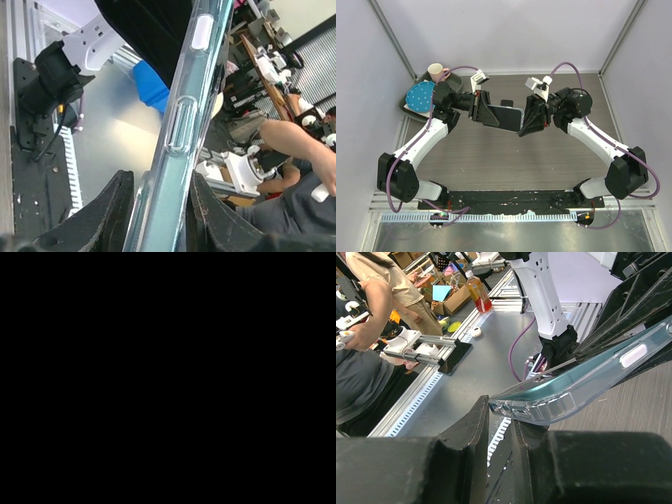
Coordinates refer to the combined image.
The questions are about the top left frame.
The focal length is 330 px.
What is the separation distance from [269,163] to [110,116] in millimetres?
601

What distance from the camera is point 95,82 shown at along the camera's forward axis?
2.579 ft

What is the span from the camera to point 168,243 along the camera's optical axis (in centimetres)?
8.1

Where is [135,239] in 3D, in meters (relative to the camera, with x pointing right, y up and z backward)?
(-0.008, -0.029, -0.082)

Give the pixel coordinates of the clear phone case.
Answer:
(181, 113)

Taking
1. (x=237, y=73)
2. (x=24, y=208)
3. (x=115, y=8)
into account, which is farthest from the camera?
(x=237, y=73)

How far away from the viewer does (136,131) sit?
0.82 metres

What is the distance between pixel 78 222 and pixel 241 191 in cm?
104.1

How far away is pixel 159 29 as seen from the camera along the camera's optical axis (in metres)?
0.18

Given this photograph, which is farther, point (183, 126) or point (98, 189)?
point (98, 189)

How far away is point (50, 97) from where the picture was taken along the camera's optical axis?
1.799ft

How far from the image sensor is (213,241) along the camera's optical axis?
0.218 feet

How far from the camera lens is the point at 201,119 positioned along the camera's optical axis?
0.354ft

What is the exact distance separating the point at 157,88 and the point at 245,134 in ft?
10.84

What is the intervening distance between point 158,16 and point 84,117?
1.778 feet

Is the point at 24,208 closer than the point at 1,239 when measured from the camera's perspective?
No

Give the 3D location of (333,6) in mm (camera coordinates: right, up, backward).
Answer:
(2172, 1558, -4346)

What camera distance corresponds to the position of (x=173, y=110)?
0.11 meters
